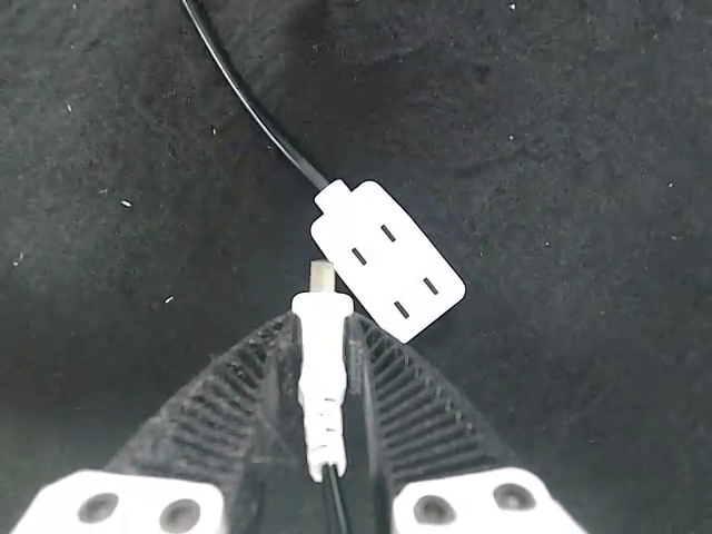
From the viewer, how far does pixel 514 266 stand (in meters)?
0.178

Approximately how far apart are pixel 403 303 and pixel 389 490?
90mm

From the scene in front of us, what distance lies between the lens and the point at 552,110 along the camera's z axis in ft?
0.580

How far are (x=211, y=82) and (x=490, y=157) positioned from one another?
100 millimetres

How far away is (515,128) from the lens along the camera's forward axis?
0.177 m

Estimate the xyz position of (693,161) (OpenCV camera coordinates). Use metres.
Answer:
(0.121, -0.034, 0.178)

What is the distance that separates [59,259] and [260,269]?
71mm

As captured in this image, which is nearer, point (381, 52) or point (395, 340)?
point (395, 340)

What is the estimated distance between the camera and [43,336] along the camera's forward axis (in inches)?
7.05

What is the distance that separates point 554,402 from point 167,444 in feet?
0.465

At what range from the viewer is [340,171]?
178mm

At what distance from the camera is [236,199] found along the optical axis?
17.8cm

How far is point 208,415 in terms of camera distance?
0.091 m

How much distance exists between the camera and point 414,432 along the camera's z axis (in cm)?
8.8

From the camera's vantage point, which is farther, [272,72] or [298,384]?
[272,72]

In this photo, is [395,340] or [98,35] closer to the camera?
[395,340]

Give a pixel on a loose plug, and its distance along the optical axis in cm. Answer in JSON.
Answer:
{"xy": [320, 368], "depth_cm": 12.3}

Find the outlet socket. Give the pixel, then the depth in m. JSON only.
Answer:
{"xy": [388, 259], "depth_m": 0.161}

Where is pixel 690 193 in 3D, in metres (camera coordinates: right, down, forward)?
(0.120, -0.023, 0.178)

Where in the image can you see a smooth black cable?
(250,106)
